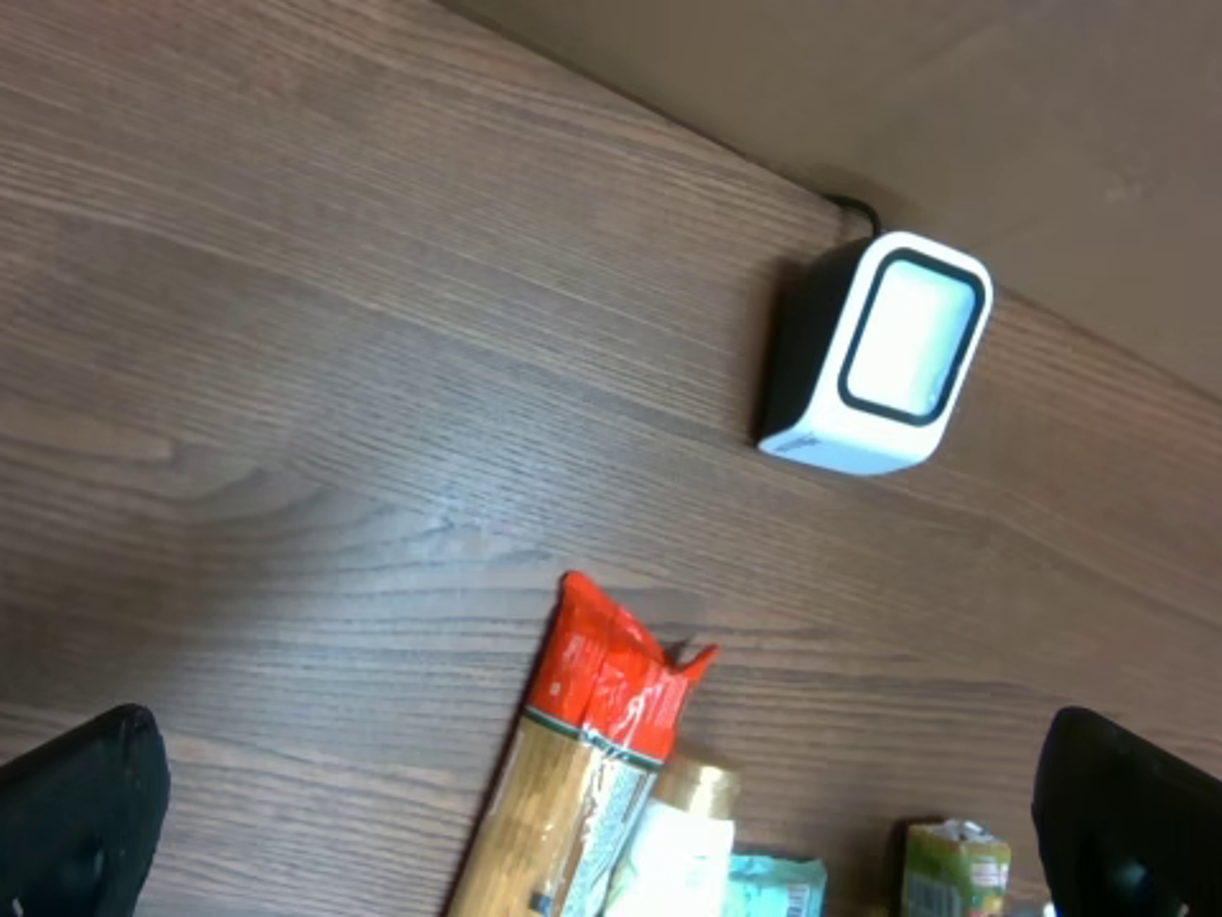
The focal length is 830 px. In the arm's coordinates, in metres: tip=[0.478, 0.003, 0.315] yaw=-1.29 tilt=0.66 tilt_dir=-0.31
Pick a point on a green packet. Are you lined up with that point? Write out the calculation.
Green packet: pixel (762, 877)
Going straight down, the gripper lands at: (311, 575)
Gap right in the picture ≈ 0.243 m
Gap up in the picture ≈ -0.170 m
Picture right, in the arm's axes = (cos(yaw), sin(yaw)) = (cos(-1.29), sin(-1.29)) = (0.277, -0.961)
Picture up, in the arm's axes = (-sin(yaw), cos(yaw)) = (0.961, 0.277)
Move = gap right × picture right + gap up × picture up = 0.243 × (0.277, -0.961) + (-0.170) × (0.961, 0.277) = (-0.096, -0.281) m
New position = tip + move = (0.478, 0.003) + (-0.096, -0.281) = (0.382, -0.278) m
Distance to move = √((-0.096)² + (-0.281)²) = 0.297 m
Lined up (within 0.02 m)? 0.297 ≥ 0.02, so no
